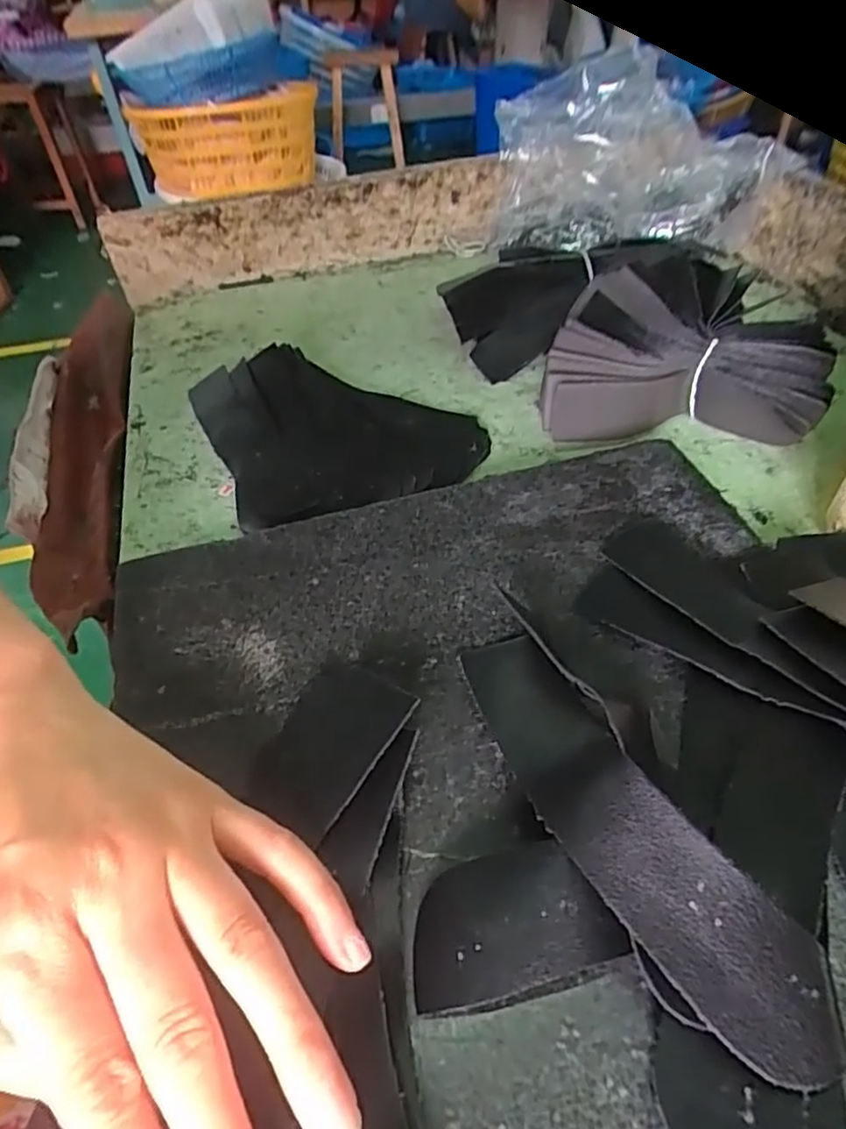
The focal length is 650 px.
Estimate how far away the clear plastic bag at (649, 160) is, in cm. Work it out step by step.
Edge pixels: (502, 162), (804, 164)
Actual size ≈ 26.3 cm
Size in the image = √((804 - 502)² + (164 - 162)²) = 302 px
Depth = focal length × actual size / size in the image = 650 × 26.3 / 302 = 56.6 cm
